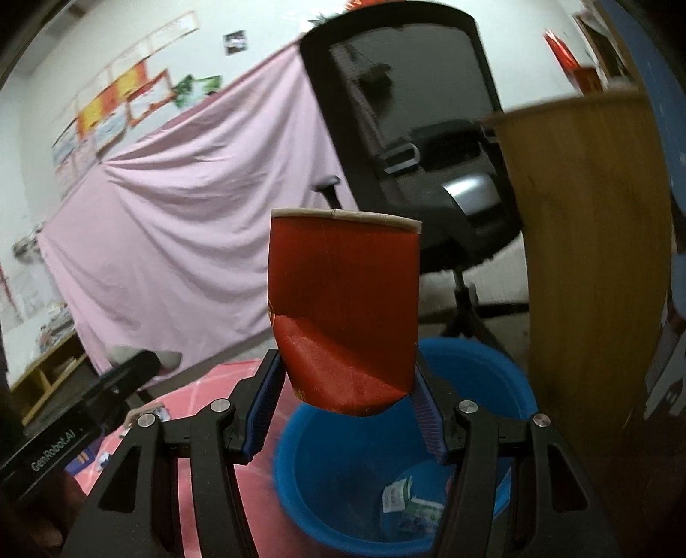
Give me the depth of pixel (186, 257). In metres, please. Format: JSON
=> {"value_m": 1.015}
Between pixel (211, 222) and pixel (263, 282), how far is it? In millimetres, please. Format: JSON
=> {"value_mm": 351}
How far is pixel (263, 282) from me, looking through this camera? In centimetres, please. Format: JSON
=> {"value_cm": 110.6}
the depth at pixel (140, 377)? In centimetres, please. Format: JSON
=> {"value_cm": 11.5}
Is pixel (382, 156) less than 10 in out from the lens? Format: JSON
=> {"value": false}
